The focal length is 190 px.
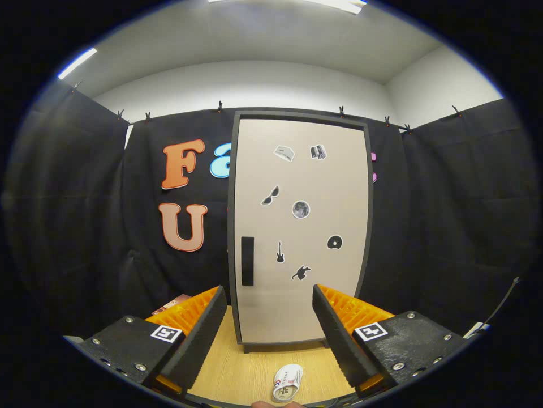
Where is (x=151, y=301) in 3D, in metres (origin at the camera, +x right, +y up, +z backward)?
(-0.804, -0.732, -0.877)

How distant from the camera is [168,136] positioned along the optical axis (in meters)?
0.995

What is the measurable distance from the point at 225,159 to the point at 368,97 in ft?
5.138

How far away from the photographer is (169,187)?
96.7 cm

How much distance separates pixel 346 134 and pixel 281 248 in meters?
0.394

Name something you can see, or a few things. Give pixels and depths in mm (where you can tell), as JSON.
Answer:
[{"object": "shoe cabinet door", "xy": [300, 227], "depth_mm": 437}, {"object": "small shoe", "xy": [288, 383]}]

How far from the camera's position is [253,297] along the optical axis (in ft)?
1.417

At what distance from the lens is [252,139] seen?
438 mm

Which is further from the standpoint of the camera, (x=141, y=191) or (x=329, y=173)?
(x=141, y=191)

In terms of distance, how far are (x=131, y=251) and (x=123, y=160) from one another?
686 millimetres

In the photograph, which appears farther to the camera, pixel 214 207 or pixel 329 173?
pixel 214 207

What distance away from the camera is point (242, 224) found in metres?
0.428

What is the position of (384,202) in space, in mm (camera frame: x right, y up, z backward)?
(712, 17, -1017)

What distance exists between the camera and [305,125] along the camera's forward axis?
1.471ft

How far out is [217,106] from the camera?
115.0 centimetres

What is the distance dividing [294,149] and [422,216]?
1.097 m

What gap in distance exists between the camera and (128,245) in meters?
0.872

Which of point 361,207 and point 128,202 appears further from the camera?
point 128,202
